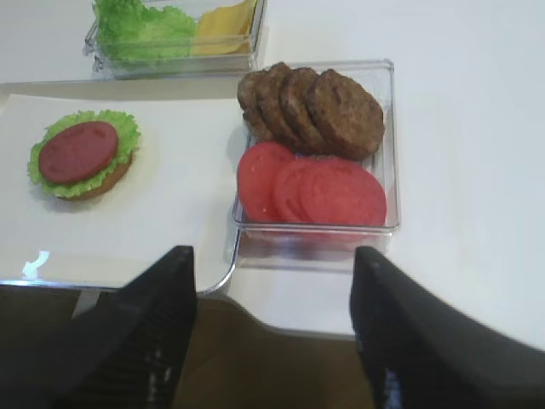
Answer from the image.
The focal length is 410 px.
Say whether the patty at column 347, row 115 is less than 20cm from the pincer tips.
No.
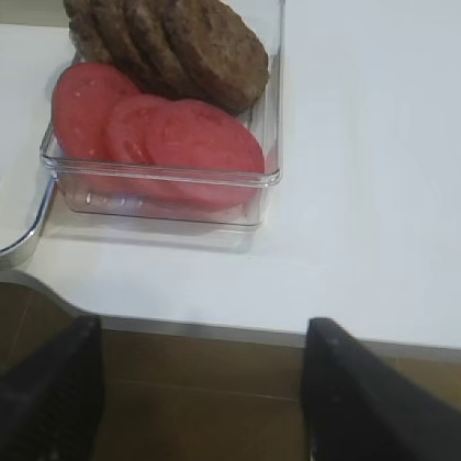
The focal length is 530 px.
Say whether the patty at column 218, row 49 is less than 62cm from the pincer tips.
Yes.
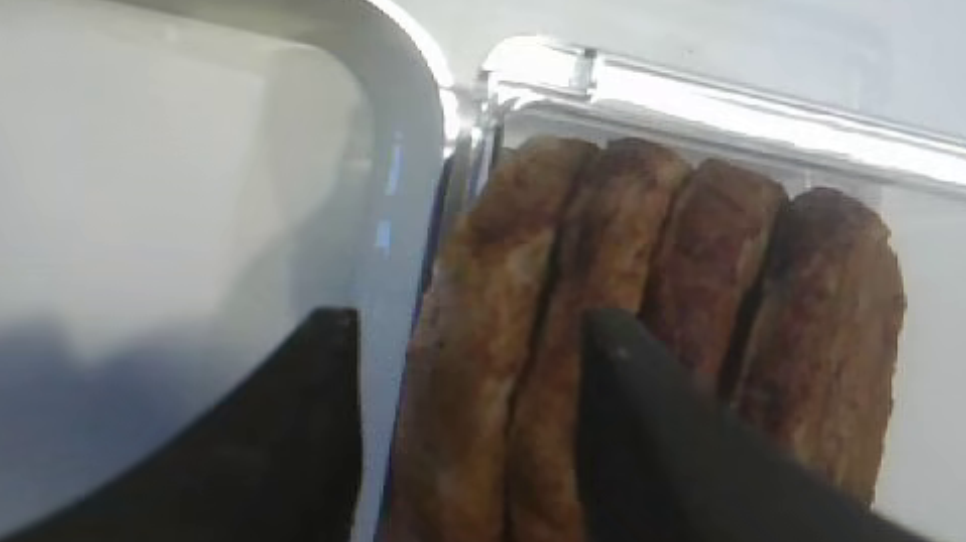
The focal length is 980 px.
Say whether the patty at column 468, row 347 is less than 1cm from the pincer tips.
No.
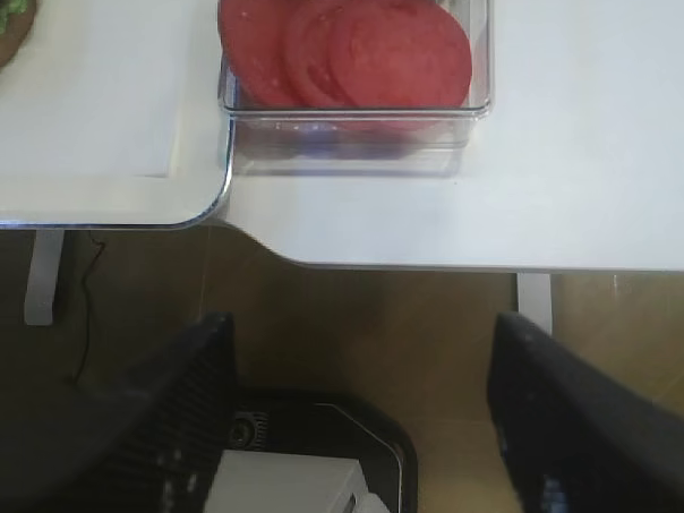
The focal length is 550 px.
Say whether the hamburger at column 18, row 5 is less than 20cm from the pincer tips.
No.
